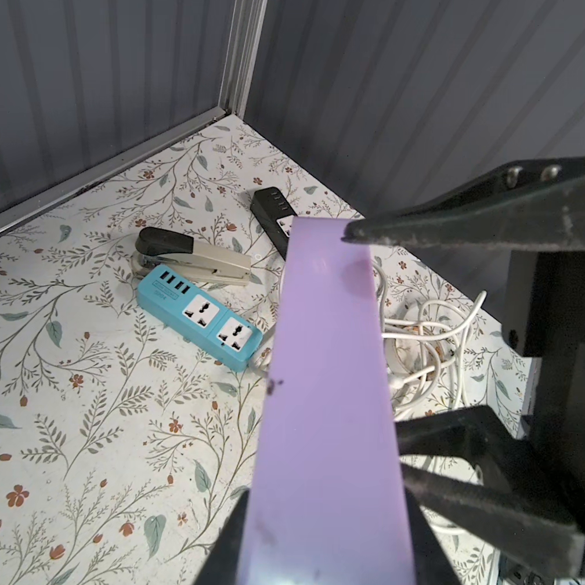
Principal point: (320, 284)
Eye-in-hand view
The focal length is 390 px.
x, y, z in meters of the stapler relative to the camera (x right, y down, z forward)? [-0.163, -0.033, 0.508]
